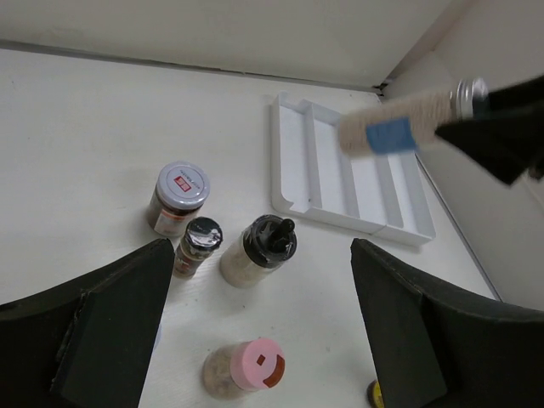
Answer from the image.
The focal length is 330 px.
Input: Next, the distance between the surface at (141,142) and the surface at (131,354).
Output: 17.5 inches
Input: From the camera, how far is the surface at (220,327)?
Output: 16.6 inches
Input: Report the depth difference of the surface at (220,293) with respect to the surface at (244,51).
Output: -8.5 inches
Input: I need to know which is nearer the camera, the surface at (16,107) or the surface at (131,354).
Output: The surface at (131,354)
